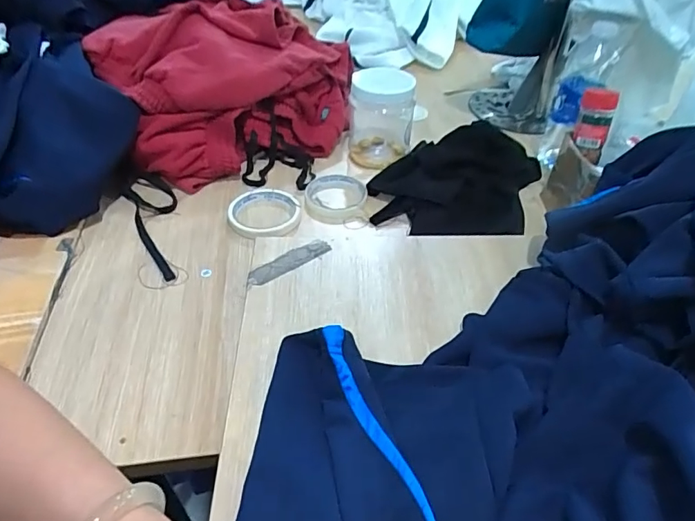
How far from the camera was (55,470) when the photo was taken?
0.280 m

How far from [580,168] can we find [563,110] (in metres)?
0.159

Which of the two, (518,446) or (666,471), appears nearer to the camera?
(666,471)

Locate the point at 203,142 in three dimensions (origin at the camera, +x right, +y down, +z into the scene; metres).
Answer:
(-0.201, -0.165, 0.684)

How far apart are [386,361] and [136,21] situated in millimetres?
655

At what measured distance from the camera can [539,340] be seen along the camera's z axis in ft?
1.377

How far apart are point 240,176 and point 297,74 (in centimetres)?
17.4

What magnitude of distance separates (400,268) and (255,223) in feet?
0.711

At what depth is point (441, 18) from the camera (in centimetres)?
103.9

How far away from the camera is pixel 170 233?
65.3 centimetres

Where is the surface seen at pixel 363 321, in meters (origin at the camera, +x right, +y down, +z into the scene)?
(0.015, 0.060, 0.482)

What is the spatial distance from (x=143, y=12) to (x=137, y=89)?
0.219m

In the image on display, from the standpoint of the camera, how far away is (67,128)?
603mm

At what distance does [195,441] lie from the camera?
16.90 inches

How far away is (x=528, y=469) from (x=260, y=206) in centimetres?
46.7

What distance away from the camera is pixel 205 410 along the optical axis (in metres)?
0.445

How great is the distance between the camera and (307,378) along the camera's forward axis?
1.356ft

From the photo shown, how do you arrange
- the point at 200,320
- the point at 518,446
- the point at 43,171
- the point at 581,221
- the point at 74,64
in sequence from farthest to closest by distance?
1. the point at 74,64
2. the point at 43,171
3. the point at 200,320
4. the point at 581,221
5. the point at 518,446

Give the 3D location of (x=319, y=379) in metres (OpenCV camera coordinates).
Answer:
(-0.023, 0.099, 0.411)

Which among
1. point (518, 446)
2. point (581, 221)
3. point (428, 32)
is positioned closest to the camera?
point (518, 446)

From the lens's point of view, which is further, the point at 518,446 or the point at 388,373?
the point at 388,373

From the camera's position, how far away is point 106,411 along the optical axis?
44.2cm

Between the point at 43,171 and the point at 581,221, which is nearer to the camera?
the point at 581,221
